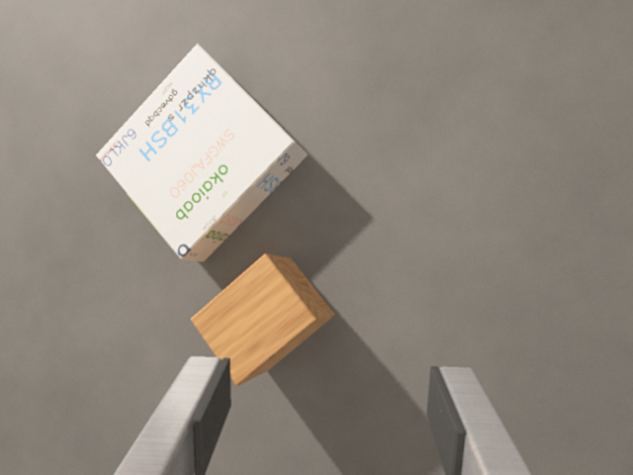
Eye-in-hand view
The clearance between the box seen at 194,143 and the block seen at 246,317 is 2.7 cm.
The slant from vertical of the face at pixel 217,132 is 90 degrees.
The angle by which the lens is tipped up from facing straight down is 16 degrees.
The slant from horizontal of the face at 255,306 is 0 degrees.
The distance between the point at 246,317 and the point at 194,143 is 8.3 cm.
